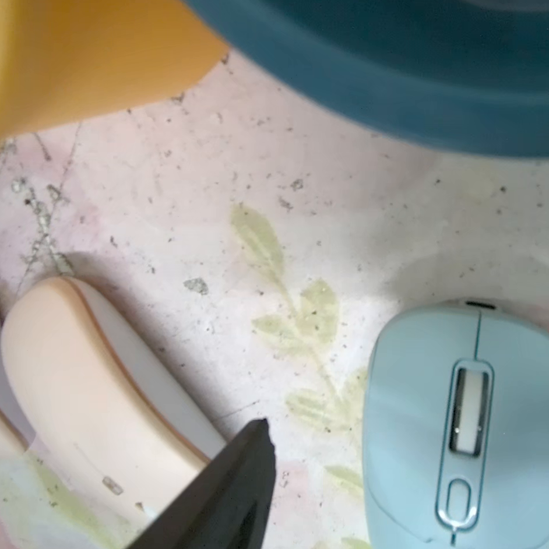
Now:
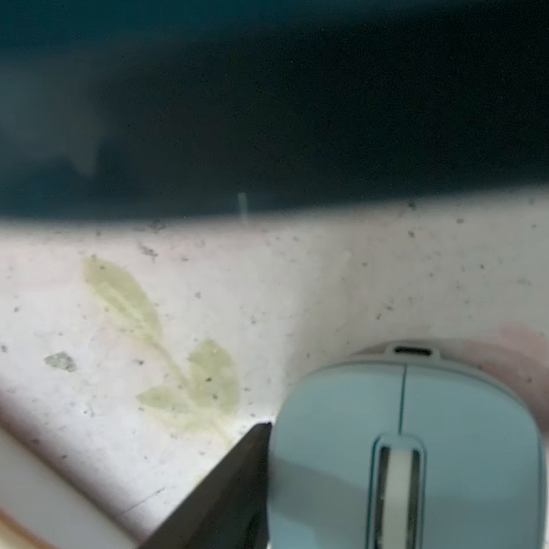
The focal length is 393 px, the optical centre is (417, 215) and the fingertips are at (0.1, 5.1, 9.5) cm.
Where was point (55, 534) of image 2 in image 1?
[179, 422]
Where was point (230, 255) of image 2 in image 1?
[351, 214]
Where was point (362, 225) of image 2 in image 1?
[460, 200]
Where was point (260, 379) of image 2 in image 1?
[356, 316]
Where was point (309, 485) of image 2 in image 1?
[401, 395]
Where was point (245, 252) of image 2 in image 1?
[363, 213]
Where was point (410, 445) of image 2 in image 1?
[482, 368]
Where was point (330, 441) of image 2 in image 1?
[418, 363]
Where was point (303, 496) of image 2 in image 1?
[395, 402]
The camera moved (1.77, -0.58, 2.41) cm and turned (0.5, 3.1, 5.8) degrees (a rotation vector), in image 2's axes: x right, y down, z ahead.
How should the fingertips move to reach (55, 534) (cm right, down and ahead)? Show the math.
Match in image 1: (179, 422)
Lens distortion: small
Corrected for the turn = (179, 422) rotated by (-0.5, -3.1, -5.8) degrees = (171, 459)
Disparity in x = 171 − 55 = 116 px
Pixels from centre = 171 − 417 = -246 px
Depth = (focal length × move right − pixels from centre × move ahead) / disparity = (393 × 1.77 − (-246) × 2.41) / 116 = (695.61 − (-592.86)) / 116 = 1288.47 / 116 = 11.1 cm
Right of the camera ≈ -10.3 cm
Down from the camera ≈ 8.4 cm
Offset = (right, down, depth) − fingertips = (-10.3, 8.4, 11.1) − (0.1, 5.1, 9.5) = (-10.4, 3.3, 1.6) cm
Between the fingers? no
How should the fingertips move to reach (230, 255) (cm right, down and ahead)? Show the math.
Match in image 1: (351, 214)
Lens distortion: small
Corrected for the turn = (351, 214) rotated by (-0.5, -3.1, -5.8) degrees = (329, 225)
Disparity in x = 329 − 230 = 99 px
Pixels from centre = 329 − 417 = -88 px
Depth = (focal length × move right − pixels from centre × move ahead) / disparity = (393 × 1.77 − (-88) × 2.41) / 99 = (695.61 − (-212.08)) / 99 = 907.69 / 99 = 9.2 cm
Right of the camera = (x − centre x) × depth / focal length = (230 − 417) × 9.2 / 393 = -4.4 cm
Down from the camera = (y − centre y) × depth / focal length = (255 − 215) × 9.2 / 393 = 0.9 cm
Offset = (right, down, depth) − fingertips = (-4.4, 0.9, 9.2) − (0.1, 5.1, 9.5) = (-4.5, -4.2, -0.3) cm
Between the fingers? no
